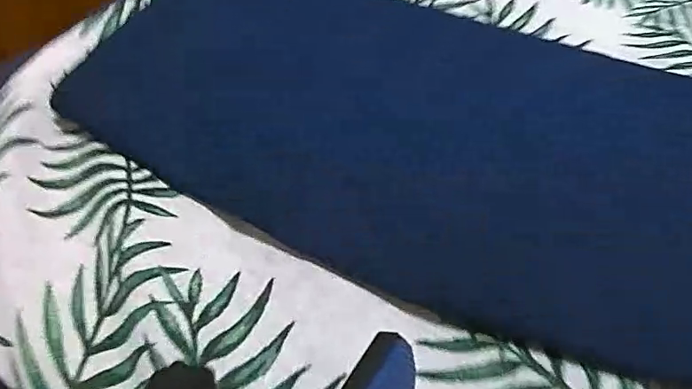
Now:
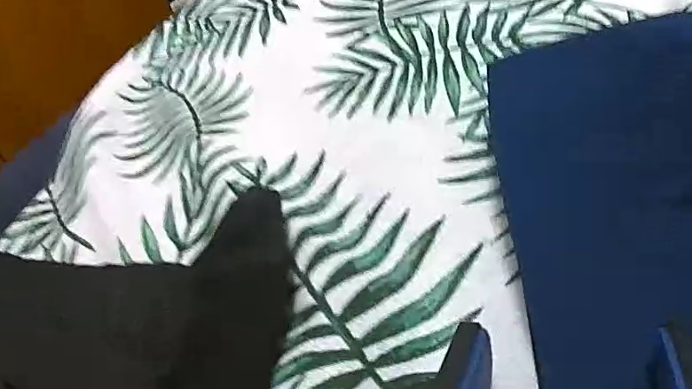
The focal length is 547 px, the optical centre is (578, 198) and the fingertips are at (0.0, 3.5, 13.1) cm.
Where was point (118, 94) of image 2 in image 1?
[50, 82]
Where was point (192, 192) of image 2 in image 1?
[108, 279]
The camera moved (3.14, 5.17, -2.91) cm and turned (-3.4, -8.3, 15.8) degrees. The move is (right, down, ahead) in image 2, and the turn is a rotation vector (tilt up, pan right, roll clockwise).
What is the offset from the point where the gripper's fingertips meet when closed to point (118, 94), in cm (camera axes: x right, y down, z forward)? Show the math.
In image 1: (50, 82)
Lens distortion: too large to triangulate
Estimated depth: about 18.8 cm
Right of the camera: about -22.0 cm
Down from the camera: about -5.0 cm
Offset = (right, down, depth) - fingertips = (-22.0, -5.0, 18.8) - (0.0, 3.5, 13.1) = (-22.0, -8.5, 5.7) cm
Between the fingers? no
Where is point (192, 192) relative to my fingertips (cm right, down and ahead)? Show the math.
In image 1: (108, 279)
Lens distortion: too large to triangulate
Estimated depth: about 15.5 cm
Right of the camera: about -13.4 cm
Down from the camera: about -0.2 cm
Offset = (right, down, depth) - fingertips = (-13.4, -0.2, 15.5) - (0.0, 3.5, 13.1) = (-13.4, -3.7, 2.4) cm
Between the fingers? no
